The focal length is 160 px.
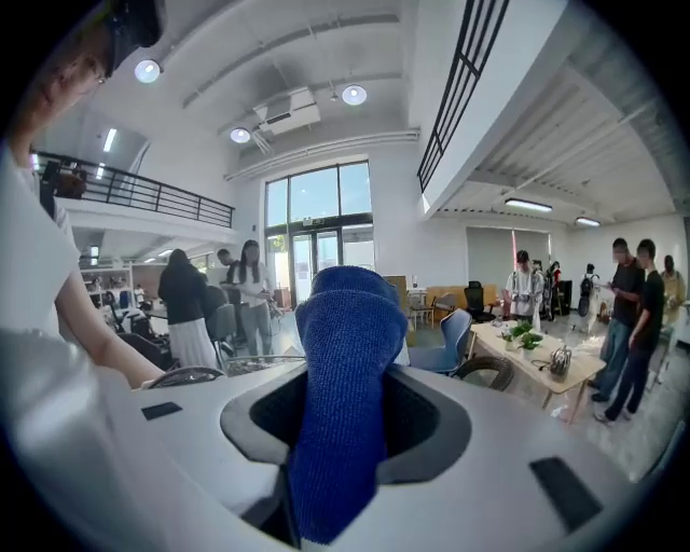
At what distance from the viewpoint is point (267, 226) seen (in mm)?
5021

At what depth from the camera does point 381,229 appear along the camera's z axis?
3.999m

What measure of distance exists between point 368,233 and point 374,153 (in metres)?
2.339

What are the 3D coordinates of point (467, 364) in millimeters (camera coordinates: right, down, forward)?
(811, 559, 859)

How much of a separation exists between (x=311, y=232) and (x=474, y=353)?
470.1 cm

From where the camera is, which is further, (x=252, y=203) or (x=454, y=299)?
(x=252, y=203)

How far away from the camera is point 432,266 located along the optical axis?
377.8cm

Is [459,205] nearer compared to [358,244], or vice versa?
[459,205]

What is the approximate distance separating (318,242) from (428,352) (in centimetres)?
410.3

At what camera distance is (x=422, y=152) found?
3305mm

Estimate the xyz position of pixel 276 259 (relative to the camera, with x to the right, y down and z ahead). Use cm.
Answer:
(-220.5, -69.0, 502.0)

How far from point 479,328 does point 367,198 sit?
13.232 feet

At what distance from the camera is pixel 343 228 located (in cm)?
448.5

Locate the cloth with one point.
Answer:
[345,368]

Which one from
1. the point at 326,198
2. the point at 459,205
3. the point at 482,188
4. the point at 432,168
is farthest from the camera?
the point at 326,198

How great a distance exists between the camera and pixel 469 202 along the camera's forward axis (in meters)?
2.924

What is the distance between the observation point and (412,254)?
3.871 metres

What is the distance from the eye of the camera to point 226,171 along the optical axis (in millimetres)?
4130
